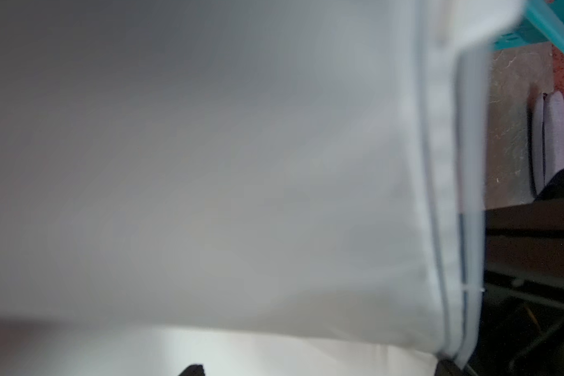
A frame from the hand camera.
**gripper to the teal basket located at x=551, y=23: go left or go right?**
right

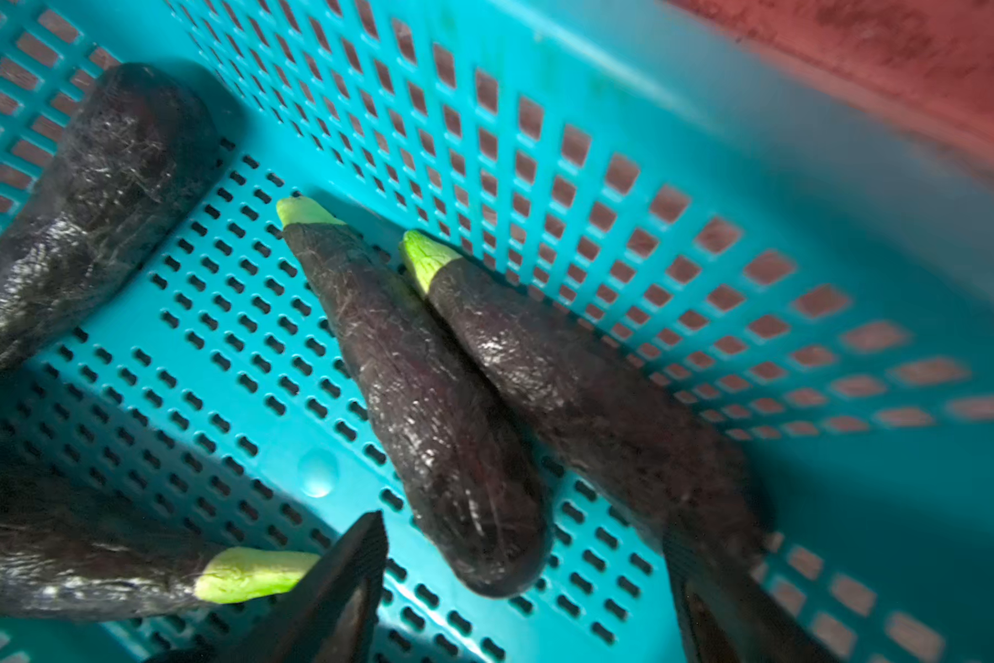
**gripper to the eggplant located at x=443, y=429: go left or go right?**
left

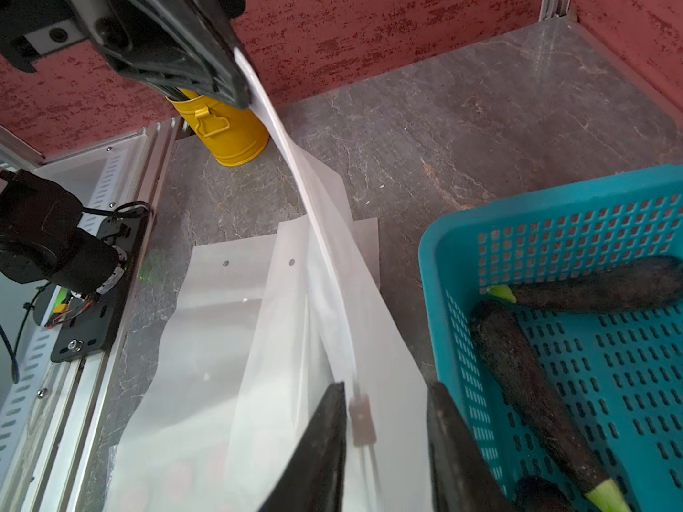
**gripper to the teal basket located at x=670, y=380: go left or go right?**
right

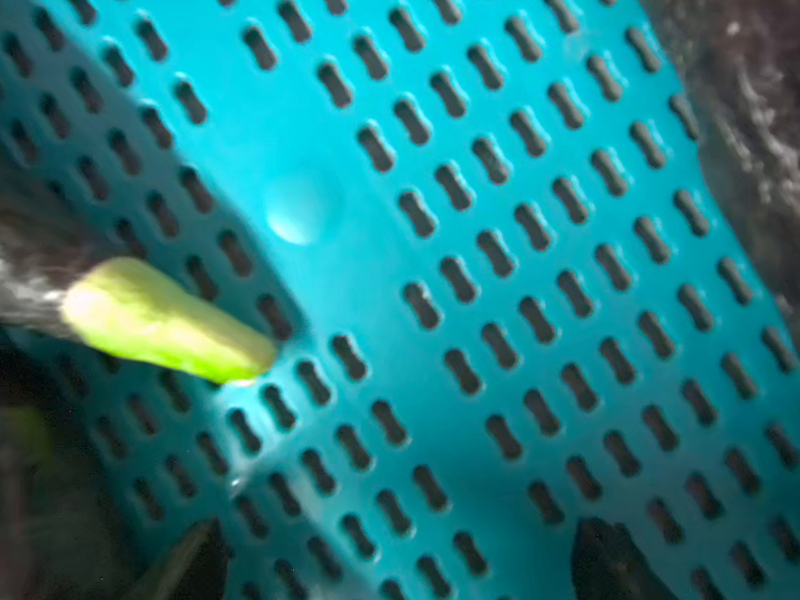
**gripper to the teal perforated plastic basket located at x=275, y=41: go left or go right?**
left

